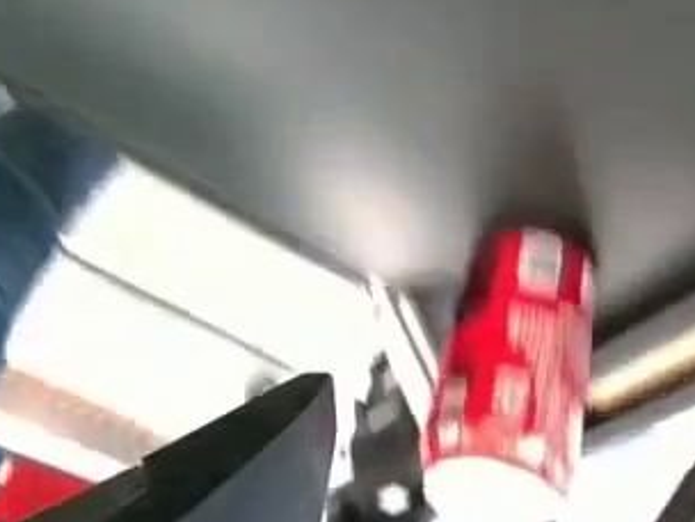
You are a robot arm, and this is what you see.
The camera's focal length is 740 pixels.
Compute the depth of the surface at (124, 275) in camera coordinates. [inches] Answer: Roughly 52.4 in.
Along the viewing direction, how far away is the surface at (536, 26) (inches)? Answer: Roughly 10.7 in.
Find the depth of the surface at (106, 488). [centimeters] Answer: Roughly 7.5 cm.
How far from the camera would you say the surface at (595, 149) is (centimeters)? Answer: Roughly 30.4 cm.
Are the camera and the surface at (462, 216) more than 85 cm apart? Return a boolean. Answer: False
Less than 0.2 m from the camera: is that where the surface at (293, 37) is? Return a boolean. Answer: False
